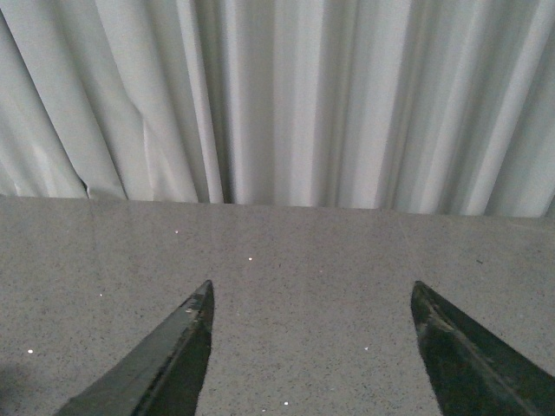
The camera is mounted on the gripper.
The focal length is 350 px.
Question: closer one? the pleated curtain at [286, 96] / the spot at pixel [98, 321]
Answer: The spot at pixel [98, 321]

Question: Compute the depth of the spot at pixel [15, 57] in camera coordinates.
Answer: 58.2 centimeters

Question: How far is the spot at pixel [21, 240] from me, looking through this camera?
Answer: 61.1 centimeters

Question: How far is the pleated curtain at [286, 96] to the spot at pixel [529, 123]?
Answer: 44.8 centimeters

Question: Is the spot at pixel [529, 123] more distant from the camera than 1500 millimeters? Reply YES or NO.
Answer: NO

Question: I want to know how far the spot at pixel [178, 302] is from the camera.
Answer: 48.3 centimeters

